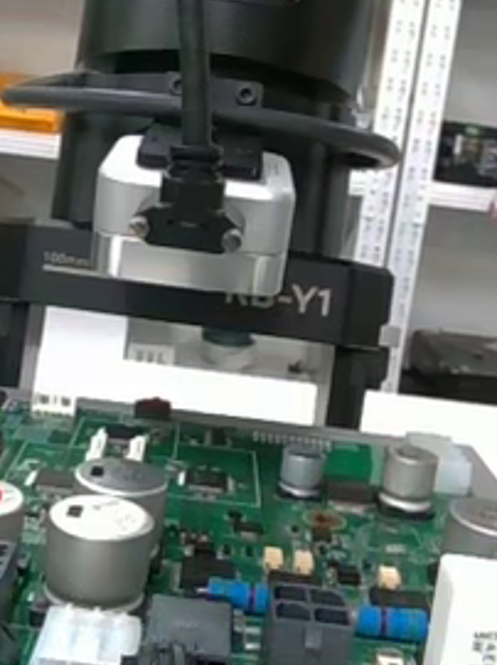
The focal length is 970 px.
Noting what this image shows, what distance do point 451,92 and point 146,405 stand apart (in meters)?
2.804

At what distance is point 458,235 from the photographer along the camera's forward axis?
9.724 feet

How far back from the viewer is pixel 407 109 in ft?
7.944

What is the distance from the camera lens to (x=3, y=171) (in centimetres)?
259.7

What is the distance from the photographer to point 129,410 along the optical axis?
0.289 metres

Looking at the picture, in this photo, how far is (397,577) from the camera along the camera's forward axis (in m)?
0.208

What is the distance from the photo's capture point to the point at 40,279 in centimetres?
26.8

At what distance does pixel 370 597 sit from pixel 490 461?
0.591 meters

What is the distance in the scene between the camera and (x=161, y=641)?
14.8cm

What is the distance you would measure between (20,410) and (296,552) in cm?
10.0

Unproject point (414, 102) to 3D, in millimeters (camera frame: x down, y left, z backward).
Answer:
(-574, -410, -2410)

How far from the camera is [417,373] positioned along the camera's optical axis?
9.117 ft

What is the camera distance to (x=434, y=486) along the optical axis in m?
0.258

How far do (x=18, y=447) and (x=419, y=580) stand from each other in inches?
4.13

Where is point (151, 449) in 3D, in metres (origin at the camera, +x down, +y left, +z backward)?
(0.032, 0.027, -0.264)

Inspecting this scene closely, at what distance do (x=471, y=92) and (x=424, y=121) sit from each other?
0.597 metres

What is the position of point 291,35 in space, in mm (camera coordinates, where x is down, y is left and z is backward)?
(-86, -12, -278)
